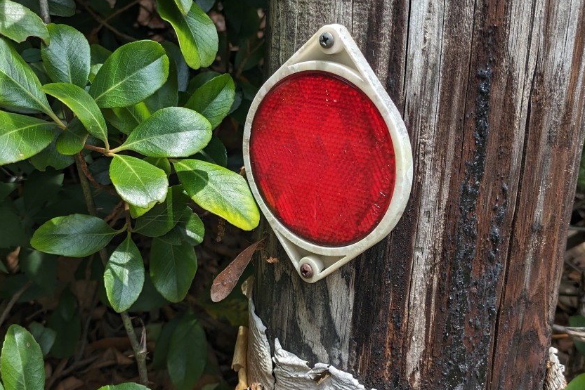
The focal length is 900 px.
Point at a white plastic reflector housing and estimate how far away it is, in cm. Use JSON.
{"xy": [326, 154], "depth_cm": 41.6}
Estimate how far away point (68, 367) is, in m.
0.69
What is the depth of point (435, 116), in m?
0.40
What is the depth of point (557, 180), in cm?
42.8
